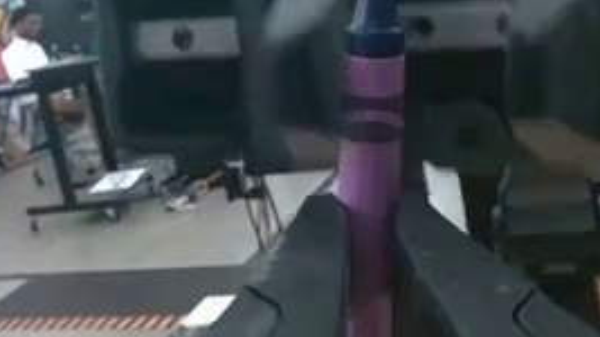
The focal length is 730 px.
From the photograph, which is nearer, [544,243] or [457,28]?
[457,28]

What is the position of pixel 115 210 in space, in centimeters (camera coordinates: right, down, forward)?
(-110.7, 24.2, 442.2)

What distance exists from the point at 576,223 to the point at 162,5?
42.6 centimetres

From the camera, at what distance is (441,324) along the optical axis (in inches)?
3.01

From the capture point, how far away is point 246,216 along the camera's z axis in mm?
3860

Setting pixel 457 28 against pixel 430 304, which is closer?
pixel 430 304

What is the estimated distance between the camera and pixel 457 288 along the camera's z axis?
3.09 inches

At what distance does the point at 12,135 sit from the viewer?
571.9 centimetres

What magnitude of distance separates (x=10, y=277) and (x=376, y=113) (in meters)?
3.90

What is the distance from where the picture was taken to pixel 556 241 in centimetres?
52.9

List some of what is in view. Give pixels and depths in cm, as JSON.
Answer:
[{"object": "purple crayon", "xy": [362, 178], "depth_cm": 10.1}]

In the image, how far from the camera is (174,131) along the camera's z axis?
0.19 m

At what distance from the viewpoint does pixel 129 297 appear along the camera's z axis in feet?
10.43

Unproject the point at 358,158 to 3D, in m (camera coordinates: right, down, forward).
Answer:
(0.008, -0.002, 0.101)

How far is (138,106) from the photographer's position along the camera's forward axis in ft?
0.61

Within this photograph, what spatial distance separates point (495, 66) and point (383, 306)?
8.0 centimetres

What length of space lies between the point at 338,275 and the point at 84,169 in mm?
4929
